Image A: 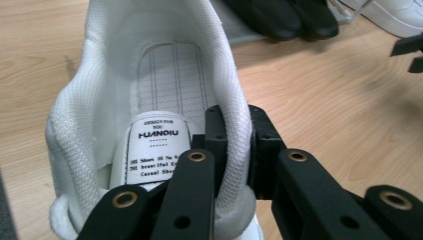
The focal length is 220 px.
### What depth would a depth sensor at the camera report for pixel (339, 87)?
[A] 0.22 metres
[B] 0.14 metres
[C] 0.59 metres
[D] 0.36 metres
[D]

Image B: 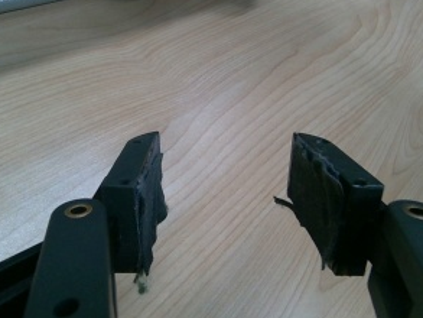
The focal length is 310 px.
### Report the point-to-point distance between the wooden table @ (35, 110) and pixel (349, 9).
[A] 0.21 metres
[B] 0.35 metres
[B]

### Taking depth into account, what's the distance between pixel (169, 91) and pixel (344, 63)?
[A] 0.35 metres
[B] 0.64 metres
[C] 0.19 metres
[C]

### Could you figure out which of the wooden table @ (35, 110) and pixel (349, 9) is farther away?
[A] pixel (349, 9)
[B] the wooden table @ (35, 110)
[A]

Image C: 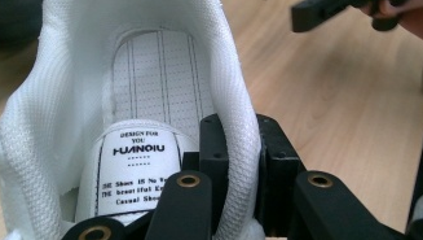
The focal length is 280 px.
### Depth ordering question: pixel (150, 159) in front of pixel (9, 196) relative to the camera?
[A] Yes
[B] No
[B]

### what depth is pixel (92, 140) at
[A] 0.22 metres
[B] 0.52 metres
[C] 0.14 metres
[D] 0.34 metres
[C]

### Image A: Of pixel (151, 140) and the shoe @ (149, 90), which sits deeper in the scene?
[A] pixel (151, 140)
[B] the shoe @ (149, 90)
[B]

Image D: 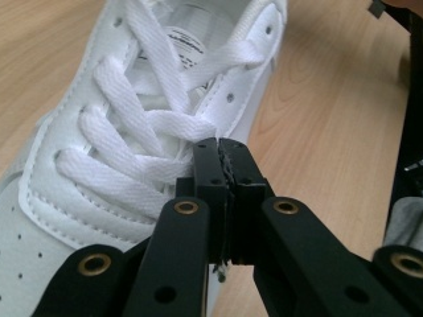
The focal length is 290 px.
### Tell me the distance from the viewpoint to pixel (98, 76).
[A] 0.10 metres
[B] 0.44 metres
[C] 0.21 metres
[A]

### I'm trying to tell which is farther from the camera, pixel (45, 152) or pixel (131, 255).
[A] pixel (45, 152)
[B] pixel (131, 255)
[A]

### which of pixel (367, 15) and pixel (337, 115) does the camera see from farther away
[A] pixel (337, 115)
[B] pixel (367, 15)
[B]

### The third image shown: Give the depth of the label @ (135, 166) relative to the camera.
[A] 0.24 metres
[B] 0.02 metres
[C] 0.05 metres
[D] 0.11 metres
[D]

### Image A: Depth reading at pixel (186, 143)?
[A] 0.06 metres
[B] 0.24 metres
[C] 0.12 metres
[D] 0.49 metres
[C]

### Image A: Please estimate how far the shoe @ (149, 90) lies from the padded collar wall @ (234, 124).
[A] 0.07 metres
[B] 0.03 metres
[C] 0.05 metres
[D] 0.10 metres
[D]

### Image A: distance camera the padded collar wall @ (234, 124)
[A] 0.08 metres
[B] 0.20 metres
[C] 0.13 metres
[A]

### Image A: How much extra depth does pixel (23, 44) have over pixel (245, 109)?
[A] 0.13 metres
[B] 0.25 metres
[A]

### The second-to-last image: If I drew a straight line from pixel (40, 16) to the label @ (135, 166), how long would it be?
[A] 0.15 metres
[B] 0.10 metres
[A]

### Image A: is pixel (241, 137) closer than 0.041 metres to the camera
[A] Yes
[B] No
[B]

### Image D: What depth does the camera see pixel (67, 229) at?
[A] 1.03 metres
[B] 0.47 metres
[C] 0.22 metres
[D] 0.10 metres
[D]

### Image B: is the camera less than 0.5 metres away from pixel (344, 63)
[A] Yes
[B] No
[A]

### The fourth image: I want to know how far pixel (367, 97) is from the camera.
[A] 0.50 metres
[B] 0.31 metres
[B]

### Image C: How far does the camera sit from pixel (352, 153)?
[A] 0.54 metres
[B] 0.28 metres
[B]

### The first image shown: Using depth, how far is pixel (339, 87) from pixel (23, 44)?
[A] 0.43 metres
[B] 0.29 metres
[A]

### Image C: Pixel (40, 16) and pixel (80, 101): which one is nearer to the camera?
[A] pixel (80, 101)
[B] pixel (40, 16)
[A]

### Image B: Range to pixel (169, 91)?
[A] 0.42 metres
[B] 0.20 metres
[B]

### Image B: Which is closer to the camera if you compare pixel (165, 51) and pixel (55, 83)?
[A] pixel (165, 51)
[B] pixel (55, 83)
[B]

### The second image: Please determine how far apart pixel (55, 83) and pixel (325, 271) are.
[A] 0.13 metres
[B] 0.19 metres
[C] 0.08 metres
[B]

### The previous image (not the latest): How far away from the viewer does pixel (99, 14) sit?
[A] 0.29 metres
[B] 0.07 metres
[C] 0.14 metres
[C]

